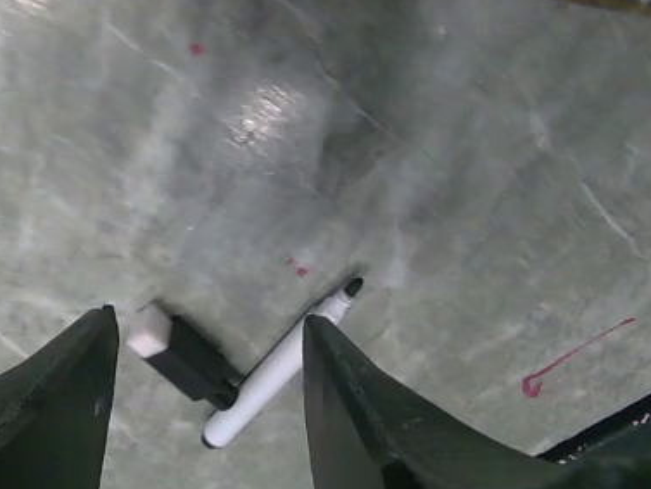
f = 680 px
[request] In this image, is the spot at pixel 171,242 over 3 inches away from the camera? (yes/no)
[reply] yes
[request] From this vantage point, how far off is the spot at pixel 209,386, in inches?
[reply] Approximately 7.7 inches.
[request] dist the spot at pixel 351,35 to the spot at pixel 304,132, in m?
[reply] That's roughly 0.025 meters.
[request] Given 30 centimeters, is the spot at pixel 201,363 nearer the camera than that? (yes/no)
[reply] yes
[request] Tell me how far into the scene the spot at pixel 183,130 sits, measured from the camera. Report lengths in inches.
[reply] It's roughly 6.0 inches from the lens.
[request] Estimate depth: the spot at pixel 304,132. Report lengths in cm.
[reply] I'd estimate 15.5 centimeters.
